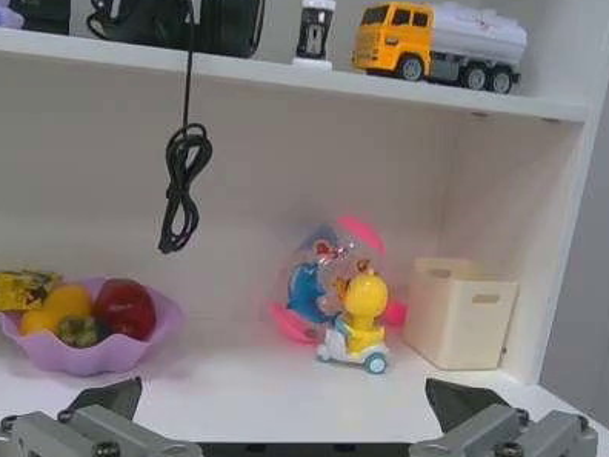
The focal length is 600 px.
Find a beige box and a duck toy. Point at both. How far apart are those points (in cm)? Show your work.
Beige box: at (459, 314), depth: about 74.4 cm
Duck toy: at (354, 317), depth: about 73.5 cm
Difference in the image plane: about 13.1 cm
Depth difference = 74.4 - 73.5 = 0.9 cm
Straight-line distance = sqrt(difference in the image plane^2 + depth difference^2) = sqrt(13.1^2 + 0.9^2) = 13.1 cm
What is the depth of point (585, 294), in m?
1.088
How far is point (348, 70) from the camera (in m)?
0.836
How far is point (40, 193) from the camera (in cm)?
75.3
